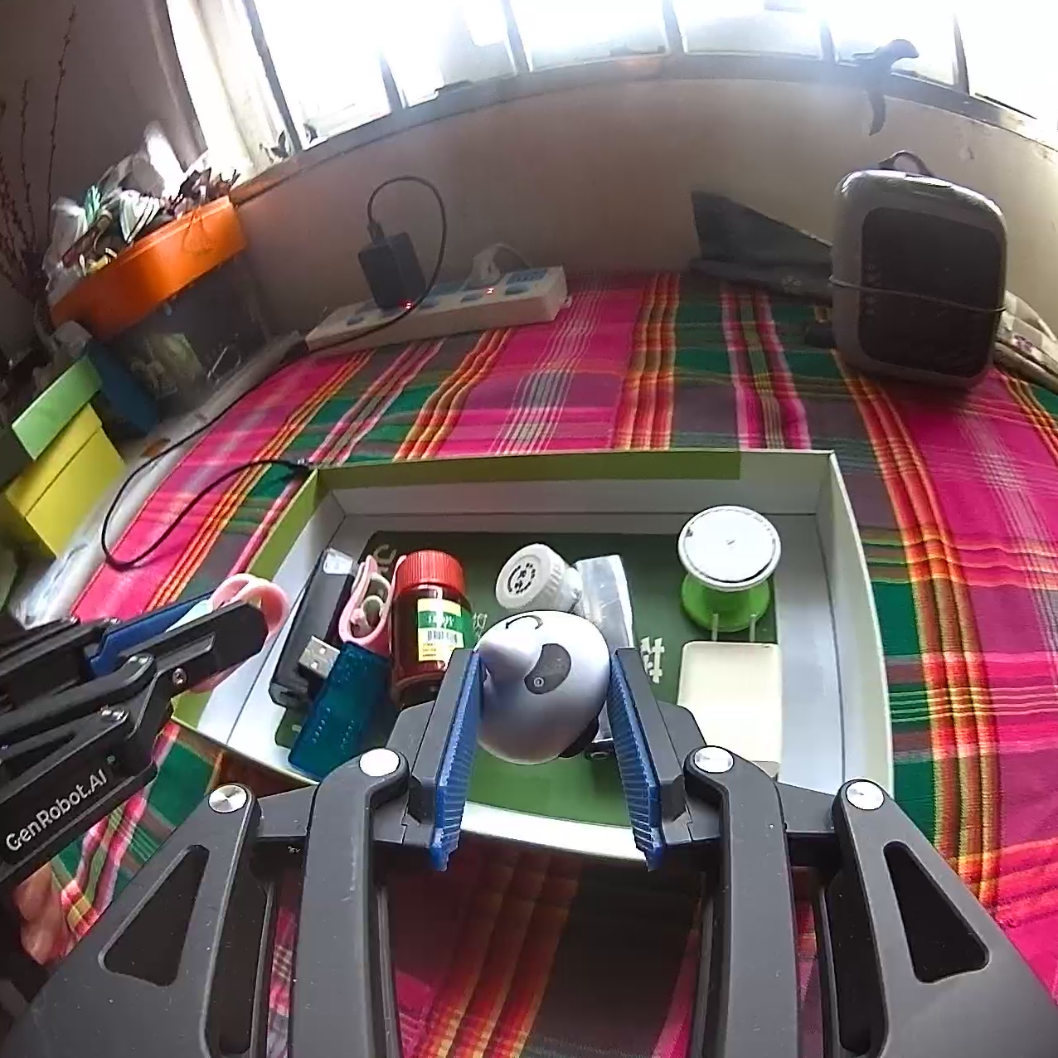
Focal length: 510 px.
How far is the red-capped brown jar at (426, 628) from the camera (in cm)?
18.0
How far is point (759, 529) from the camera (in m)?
0.160
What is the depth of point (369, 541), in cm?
24.7
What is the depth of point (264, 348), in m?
0.565
